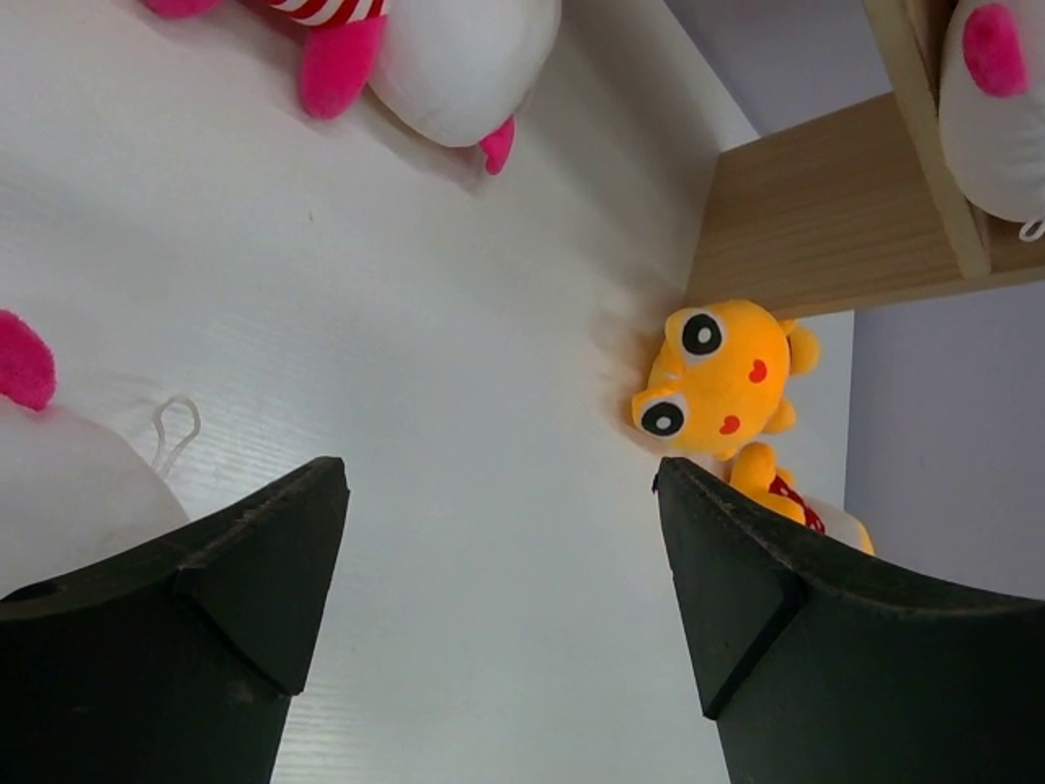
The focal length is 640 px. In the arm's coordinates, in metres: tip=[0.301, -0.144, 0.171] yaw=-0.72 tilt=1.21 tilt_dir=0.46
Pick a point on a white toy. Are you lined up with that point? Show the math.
White toy: at (991, 80)
Going straight down, the gripper lands at: (230, 485)
Offset right in the image ≈ 0.189 m
Offset up in the image ≈ 0.156 m
Image right, in the arm's axes = (cos(yaw), sin(yaw)) = (cos(-0.72), sin(-0.72)) = (0.752, -0.659)
Image up, in the arm's axes = (-sin(yaw), cos(yaw)) = (0.659, 0.752)
Move = offset right × image right + offset up × image up = 0.189 × (0.752, -0.659) + 0.156 × (0.659, 0.752) = (0.245, -0.007) m
Goal = tip + move = (0.301, -0.144) + (0.245, -0.007) = (0.546, -0.151) m
Distance to move = √(0.245² + (-0.007)²) = 0.245 m
Lined up (within 0.02 m)? 0.245 ≥ 0.02, so no
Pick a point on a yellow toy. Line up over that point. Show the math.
Yellow toy: at (727, 358)
Going straight down, the gripper lands at: (230, 485)
Offset right in the image ≈ 0.286 m
Offset up in the image ≈ 0.085 m
Image right, in the arm's axes = (cos(yaw), sin(yaw)) = (cos(-0.72), sin(-0.72)) = (0.752, -0.659)
Image up, in the arm's axes = (-sin(yaw), cos(yaw)) = (0.659, 0.752)
Move = offset right × image right + offset up × image up = 0.286 × (0.752, -0.659) + 0.085 × (0.659, 0.752) = (0.271, -0.125) m
Goal = tip + move = (0.301, -0.144) + (0.271, -0.125) = (0.572, -0.269) m
Distance to move = √(0.271² + (-0.125)²) = 0.298 m
Lined up to begin with (within 0.02 m)? 0.298 ≥ 0.02, so no
